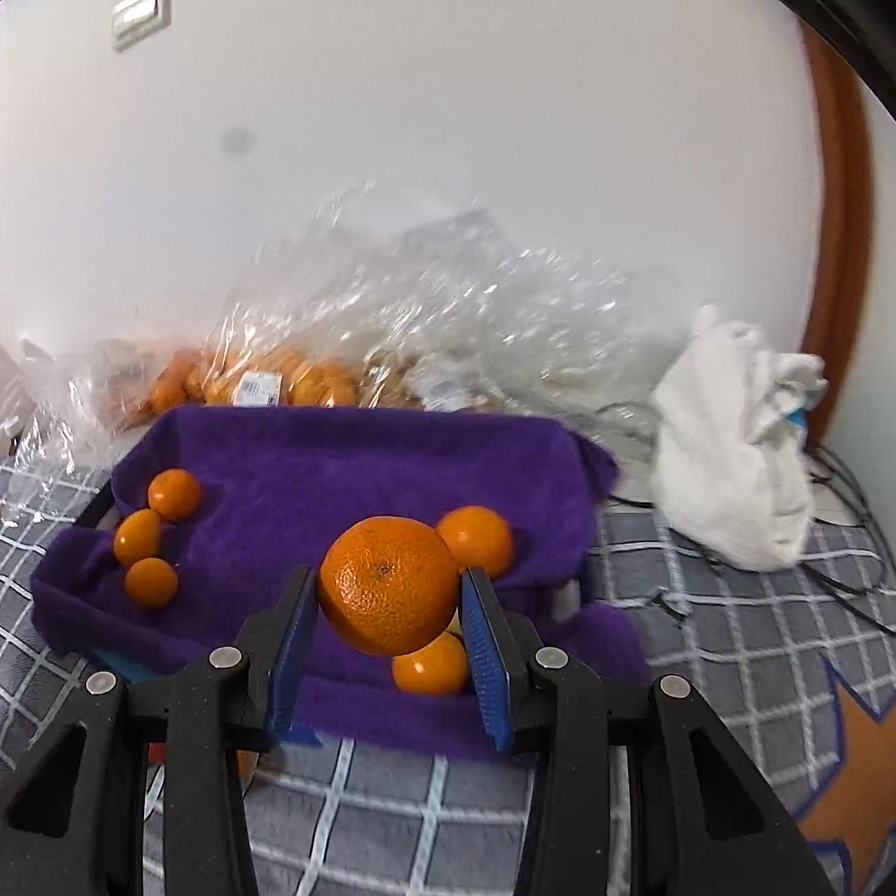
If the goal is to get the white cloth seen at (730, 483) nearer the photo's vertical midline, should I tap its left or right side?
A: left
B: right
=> B: right
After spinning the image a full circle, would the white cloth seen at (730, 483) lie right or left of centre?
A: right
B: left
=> A: right
